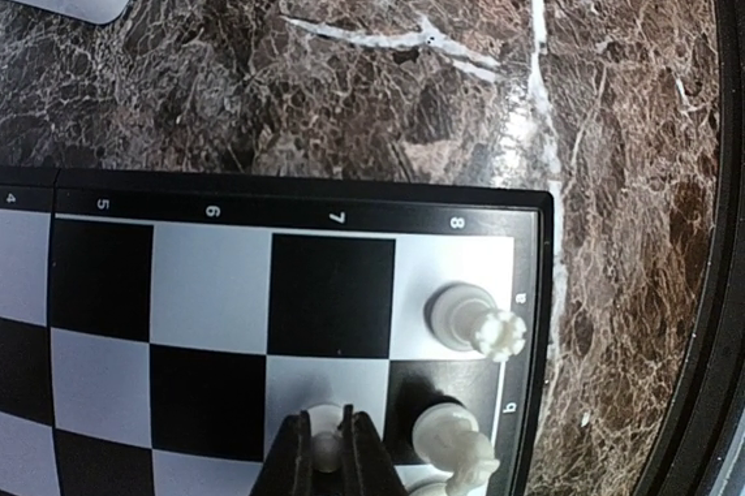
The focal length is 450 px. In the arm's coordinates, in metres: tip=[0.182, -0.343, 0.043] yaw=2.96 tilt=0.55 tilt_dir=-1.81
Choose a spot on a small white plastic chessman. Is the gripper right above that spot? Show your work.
Small white plastic chessman: at (489, 323)
Going straight down, the gripper lands at: (327, 431)
Error right in the image ≈ 0.032 m
Error up in the image ≈ 0.025 m
Image right, in the arm's axes = (cos(yaw), sin(yaw)) = (cos(2.96), sin(2.96)) = (-0.984, 0.181)
Image up, in the arm's axes = (-sin(yaw), cos(yaw)) = (-0.181, -0.984)
Move = error right × image right + error up × image up = 0.032 × (-0.984, 0.181) + 0.025 × (-0.181, -0.984) = (-0.036, -0.019) m
Target = tip + move = (0.182, -0.343) + (-0.036, -0.019) = (0.146, -0.362) m
Distance to move = √((-0.036)² + (-0.019)²) = 0.041 m
Lined up (within 0.02 m)? 0.041 ≥ 0.02, so no
